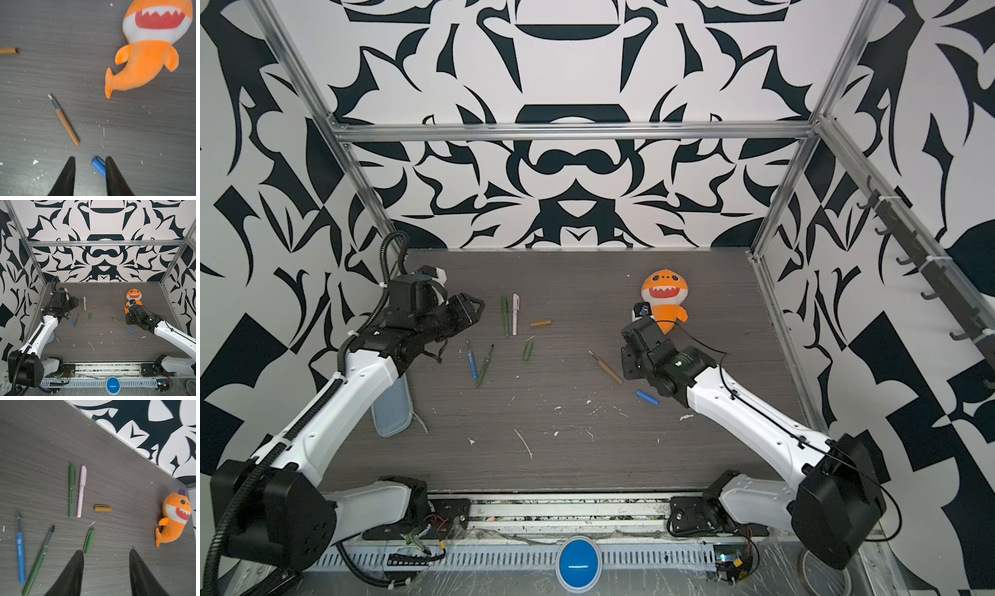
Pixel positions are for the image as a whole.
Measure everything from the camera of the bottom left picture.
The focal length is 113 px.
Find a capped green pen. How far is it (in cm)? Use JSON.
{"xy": [71, 489], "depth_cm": 29.9}
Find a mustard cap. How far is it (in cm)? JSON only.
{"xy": [102, 508], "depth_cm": 33.7}
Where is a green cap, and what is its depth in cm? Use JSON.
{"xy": [89, 541], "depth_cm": 29.2}
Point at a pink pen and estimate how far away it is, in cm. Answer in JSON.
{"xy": [81, 492], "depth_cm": 31.0}
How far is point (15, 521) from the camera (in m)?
0.23
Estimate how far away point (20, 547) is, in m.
0.21
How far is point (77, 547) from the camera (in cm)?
28.1
